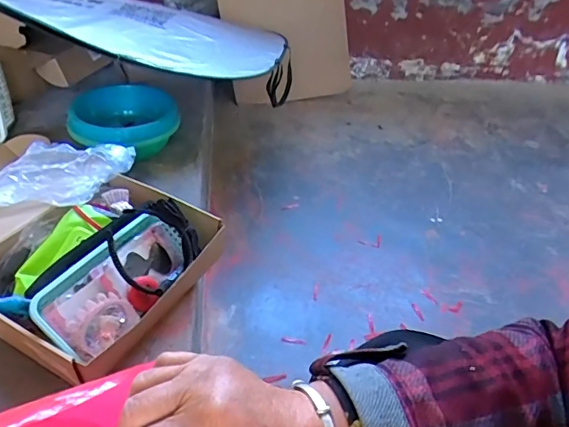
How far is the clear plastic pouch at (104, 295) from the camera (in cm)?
71.5
